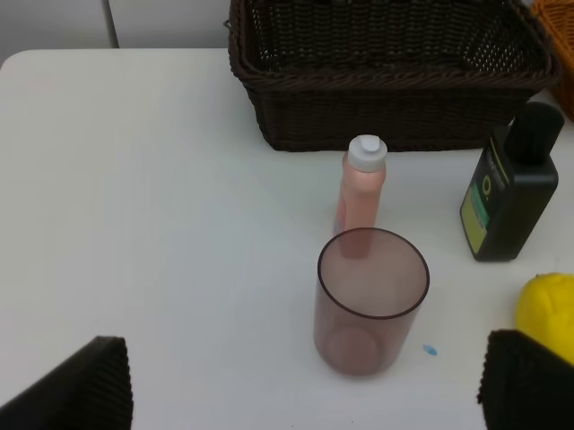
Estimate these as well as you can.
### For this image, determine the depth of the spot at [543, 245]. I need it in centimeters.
49.6cm.

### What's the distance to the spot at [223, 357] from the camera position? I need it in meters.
0.414m.

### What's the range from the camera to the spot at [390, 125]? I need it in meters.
0.532m.

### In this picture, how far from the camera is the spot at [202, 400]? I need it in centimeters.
39.2cm.

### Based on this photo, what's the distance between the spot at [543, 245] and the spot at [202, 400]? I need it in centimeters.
32.8cm.

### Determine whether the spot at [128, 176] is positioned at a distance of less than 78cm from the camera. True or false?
True.

